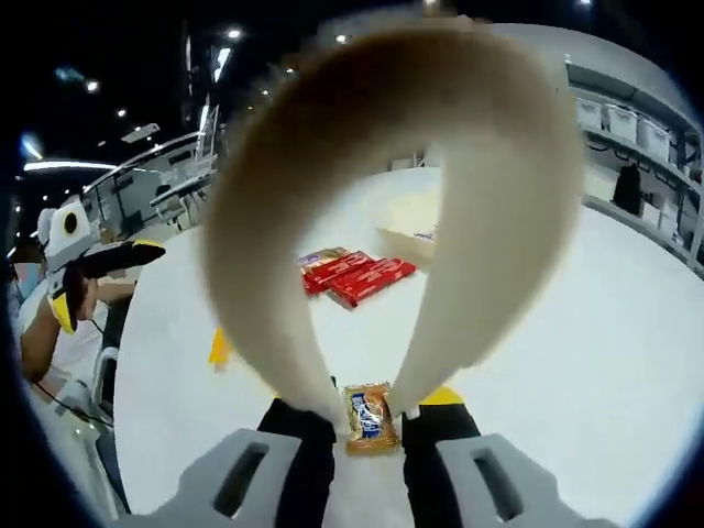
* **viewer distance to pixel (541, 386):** 4.6 in
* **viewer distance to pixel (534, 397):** 4.4 in
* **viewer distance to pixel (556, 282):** 8.5 in
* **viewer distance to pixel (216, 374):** 5.8 in
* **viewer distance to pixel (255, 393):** 5.4 in
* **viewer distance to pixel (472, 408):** 4.7 in
